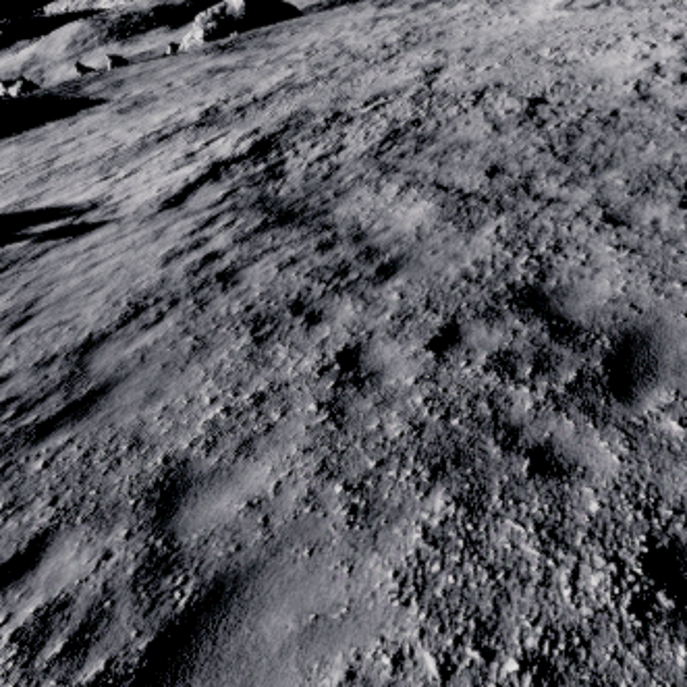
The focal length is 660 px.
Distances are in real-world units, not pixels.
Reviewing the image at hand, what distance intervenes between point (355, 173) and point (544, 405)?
9.69m

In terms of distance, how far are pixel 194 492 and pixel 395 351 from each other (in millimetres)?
2409

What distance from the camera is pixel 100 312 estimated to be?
10.6 m

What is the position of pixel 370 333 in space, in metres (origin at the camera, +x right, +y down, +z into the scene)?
(0.34, -0.12, 7.49)

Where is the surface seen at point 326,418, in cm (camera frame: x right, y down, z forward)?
(-11, 68, 619)

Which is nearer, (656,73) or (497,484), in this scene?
(497,484)

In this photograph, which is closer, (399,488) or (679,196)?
(399,488)

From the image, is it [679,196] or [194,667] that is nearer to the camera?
[194,667]

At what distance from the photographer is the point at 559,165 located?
427 inches

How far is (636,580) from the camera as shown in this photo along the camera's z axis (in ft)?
12.2

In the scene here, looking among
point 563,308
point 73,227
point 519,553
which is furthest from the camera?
point 73,227

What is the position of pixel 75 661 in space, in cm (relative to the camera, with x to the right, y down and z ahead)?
(-164, 199, 453)

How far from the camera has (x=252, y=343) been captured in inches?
319

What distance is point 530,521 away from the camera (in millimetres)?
4352

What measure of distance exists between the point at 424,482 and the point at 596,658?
1.90 m

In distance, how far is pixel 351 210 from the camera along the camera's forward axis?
12.0 meters

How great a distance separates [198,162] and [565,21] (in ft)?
47.3

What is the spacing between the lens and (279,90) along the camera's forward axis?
2873 centimetres

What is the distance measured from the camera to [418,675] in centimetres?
364

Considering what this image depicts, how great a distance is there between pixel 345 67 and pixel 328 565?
28127mm

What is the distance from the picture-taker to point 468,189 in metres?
11.1

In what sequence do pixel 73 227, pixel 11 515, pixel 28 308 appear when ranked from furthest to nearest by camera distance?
pixel 73 227 → pixel 28 308 → pixel 11 515

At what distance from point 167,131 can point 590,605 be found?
26771 mm
